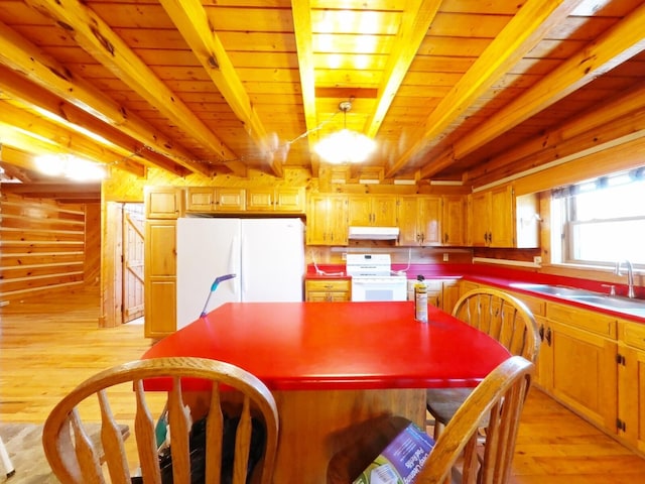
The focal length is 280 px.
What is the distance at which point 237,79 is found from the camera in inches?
70.8

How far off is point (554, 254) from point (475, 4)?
100 inches

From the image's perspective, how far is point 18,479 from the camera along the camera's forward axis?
1.51 meters

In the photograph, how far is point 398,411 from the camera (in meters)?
1.08

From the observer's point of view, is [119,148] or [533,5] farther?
[119,148]

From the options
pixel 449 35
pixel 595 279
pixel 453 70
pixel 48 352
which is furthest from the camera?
pixel 48 352

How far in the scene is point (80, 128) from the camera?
99.9 inches

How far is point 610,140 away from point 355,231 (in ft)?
8.03

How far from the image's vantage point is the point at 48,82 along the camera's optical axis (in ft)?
5.41

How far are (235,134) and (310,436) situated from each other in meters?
2.66

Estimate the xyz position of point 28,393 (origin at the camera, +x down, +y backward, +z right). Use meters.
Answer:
(1.28, -2.33, -2.49)

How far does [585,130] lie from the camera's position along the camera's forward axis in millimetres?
2285

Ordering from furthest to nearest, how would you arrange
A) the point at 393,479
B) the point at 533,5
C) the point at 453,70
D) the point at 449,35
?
the point at 453,70 > the point at 449,35 > the point at 533,5 > the point at 393,479

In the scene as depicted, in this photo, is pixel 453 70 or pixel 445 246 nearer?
pixel 453 70

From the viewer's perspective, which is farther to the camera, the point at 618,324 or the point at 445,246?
the point at 445,246

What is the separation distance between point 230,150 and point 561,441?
12.5 feet

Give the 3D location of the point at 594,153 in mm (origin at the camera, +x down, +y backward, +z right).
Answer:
(-721, -2252, 2220)

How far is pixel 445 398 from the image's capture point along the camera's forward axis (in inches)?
49.1

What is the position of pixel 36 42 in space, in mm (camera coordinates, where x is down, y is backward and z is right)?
(-1102, -1525, -1582)

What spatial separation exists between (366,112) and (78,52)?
191 cm

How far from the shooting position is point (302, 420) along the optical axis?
1.04 meters

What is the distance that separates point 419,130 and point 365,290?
1842 mm

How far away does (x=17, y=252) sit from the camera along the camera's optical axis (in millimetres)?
5812
